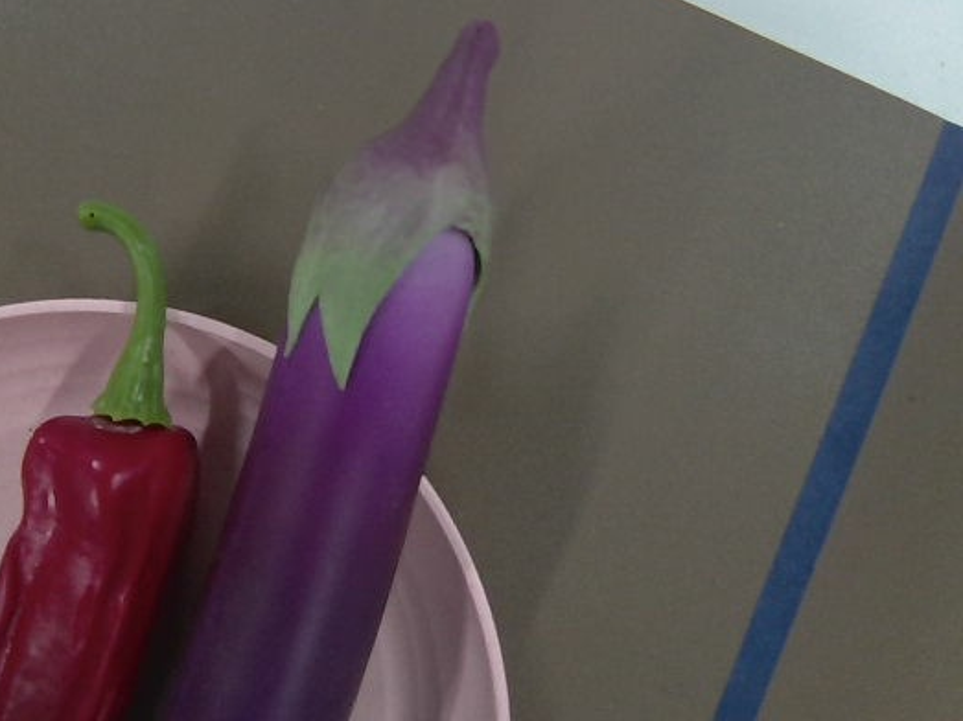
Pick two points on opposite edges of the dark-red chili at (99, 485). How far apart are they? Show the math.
Real size ≈ 3.7 cm
Endpoints: (23, 463), (189, 511)
Size in the image = √((189 - 23)² + (511 - 463)²) = 173 px
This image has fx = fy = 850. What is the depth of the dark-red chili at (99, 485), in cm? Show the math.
Depth = focal length × real size / size in the image = 850 × 3.7 / 173 = 18.2 cm
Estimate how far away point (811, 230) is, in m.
0.235
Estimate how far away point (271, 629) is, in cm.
16.8
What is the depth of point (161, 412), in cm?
19.2
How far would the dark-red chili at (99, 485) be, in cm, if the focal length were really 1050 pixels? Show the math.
Depth = focal length × real size / size in the image = 1050 × 3.7 / 173 = 22.5 cm
